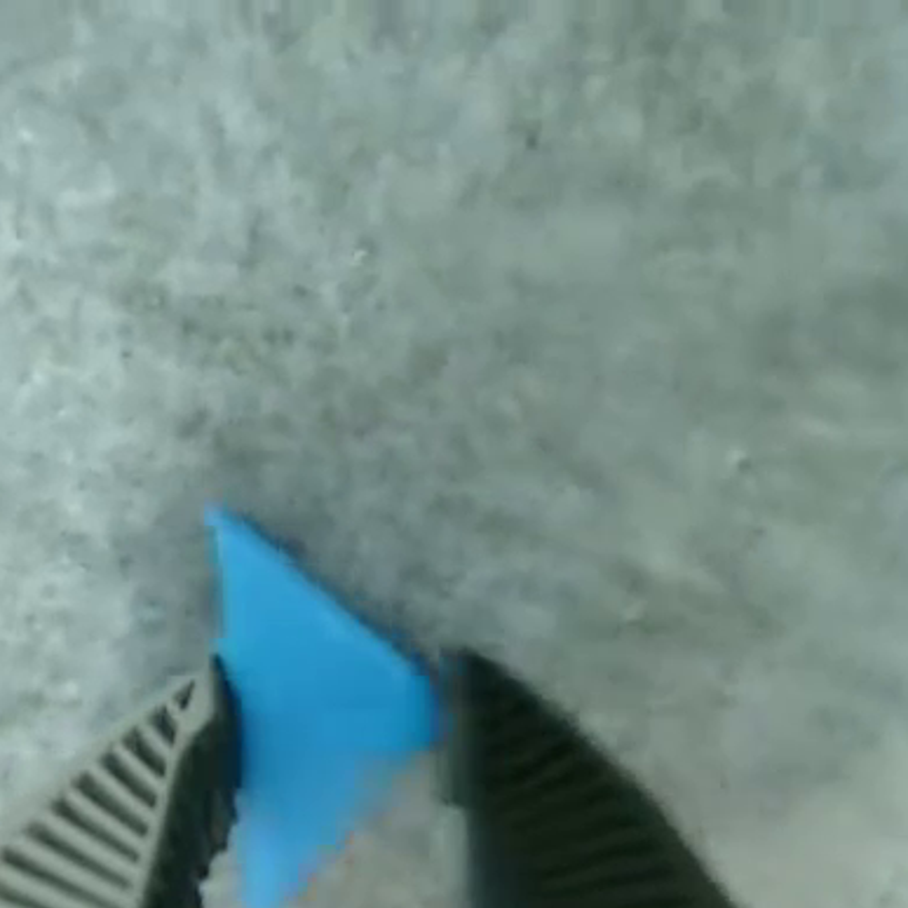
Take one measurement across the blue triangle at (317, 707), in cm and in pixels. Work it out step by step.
Real span ≈ 2.2 cm
Endpoints: (237, 715), (438, 696)
Apparent span = sqrt((438 - 237)^2 + (715 - 696)^2) = 202 px
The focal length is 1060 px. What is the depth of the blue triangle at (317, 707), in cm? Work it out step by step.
Depth = focal length * real span / apparent span = 1060 * 2.2 / 202 = 11.5 cm
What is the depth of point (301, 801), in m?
0.120
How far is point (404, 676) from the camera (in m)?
0.115
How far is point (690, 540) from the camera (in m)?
0.120
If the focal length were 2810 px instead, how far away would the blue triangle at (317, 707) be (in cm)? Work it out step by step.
Depth = focal length * real span / apparent span = 2810 * 2.2 / 202 = 30.6 cm
